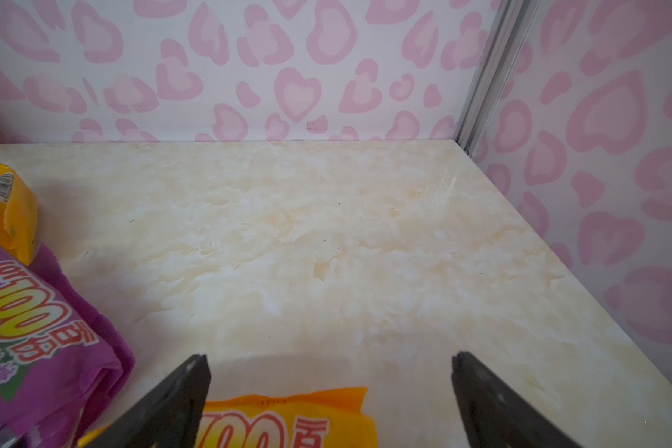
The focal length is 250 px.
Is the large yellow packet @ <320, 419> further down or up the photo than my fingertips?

down

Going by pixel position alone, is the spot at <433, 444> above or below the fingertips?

below

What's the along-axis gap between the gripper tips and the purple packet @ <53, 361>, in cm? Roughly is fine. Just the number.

2

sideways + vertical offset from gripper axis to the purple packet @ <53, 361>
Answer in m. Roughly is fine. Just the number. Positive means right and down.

-0.13, 0.02

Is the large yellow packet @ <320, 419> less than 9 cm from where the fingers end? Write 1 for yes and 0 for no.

1

